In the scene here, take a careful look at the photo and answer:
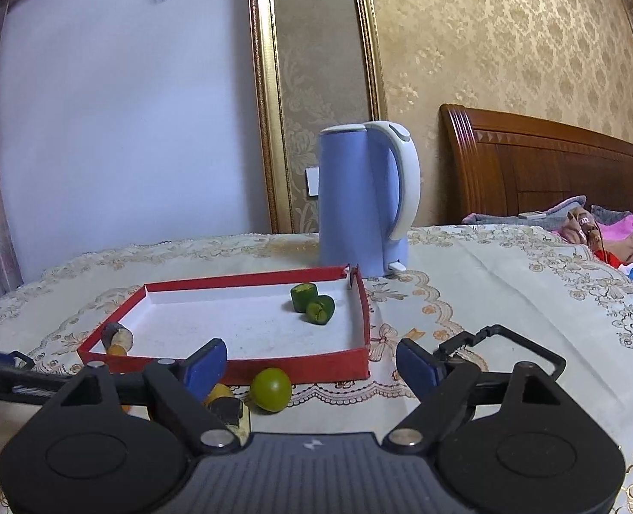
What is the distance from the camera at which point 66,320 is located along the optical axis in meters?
0.411

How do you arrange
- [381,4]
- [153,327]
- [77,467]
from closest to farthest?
[77,467], [153,327], [381,4]

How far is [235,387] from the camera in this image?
0.892 ft

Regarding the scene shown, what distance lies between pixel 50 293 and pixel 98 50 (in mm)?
976

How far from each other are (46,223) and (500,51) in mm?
2039

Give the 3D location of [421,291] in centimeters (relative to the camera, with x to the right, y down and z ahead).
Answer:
(14.5, 4.7, 42.3)

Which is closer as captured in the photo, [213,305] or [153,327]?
[153,327]

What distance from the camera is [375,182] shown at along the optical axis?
450 millimetres

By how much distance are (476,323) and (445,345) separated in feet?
0.230

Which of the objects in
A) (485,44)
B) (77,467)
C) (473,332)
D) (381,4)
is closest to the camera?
(77,467)

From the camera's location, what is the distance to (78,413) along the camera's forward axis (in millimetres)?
51

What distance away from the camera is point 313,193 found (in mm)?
1014

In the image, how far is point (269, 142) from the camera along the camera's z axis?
94.3 centimetres

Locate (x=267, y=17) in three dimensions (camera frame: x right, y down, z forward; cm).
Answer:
(-15.4, -77.3, 81.6)

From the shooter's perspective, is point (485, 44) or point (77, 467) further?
point (485, 44)

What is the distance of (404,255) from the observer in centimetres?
49.9

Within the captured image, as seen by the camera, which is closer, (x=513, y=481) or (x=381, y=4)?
(x=513, y=481)

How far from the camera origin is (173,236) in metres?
1.087

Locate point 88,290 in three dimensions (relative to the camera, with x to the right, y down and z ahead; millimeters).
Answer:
(-468, 64, 537)

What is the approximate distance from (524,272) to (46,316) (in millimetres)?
836

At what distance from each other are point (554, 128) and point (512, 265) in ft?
3.558

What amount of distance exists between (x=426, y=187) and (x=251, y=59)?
769mm

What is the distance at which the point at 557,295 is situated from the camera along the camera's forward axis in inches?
13.92
